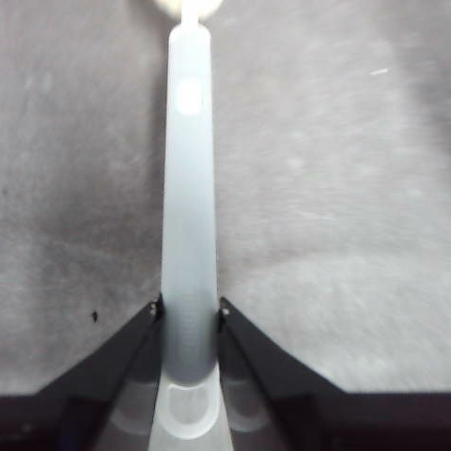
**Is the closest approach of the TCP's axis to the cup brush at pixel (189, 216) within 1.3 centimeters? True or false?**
False.

